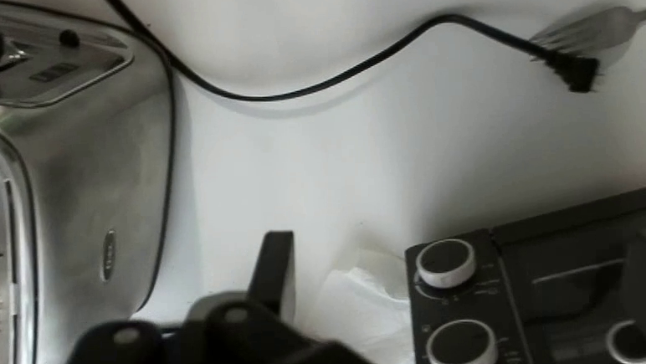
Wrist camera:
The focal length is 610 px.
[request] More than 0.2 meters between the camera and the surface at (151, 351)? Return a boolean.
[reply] false
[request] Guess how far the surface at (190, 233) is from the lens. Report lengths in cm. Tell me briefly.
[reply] Along the camera's viewing axis, the surface at (190, 233) is 54.9 centimeters out.
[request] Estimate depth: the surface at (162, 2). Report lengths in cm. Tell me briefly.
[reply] Along the camera's viewing axis, the surface at (162, 2) is 46.8 centimeters out.
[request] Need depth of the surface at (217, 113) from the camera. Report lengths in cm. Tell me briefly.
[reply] From where the picture was taken, the surface at (217, 113) is about 50.0 centimeters away.
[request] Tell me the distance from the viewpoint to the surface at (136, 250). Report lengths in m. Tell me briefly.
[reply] In camera coordinates, the surface at (136, 250) has a depth of 0.496 meters.
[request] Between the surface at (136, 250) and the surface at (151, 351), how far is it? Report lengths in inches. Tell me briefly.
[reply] Going straight from the surface at (151, 351) to the surface at (136, 250) covers 16.1 inches.
